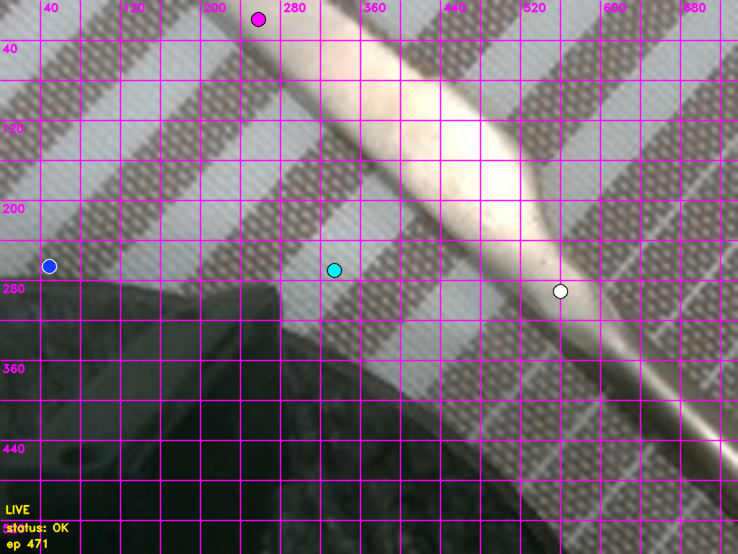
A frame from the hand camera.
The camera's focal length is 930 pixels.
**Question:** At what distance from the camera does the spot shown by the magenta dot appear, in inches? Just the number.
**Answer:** 6.9

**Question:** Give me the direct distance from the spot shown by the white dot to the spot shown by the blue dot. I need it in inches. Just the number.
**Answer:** 3.7

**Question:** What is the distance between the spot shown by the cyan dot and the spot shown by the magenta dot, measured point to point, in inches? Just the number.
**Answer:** 1.9

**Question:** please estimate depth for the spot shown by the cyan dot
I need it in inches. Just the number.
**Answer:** 6.8

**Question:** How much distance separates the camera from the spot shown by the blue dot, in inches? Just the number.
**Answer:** 7.0

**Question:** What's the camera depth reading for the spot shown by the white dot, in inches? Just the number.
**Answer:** 6.5

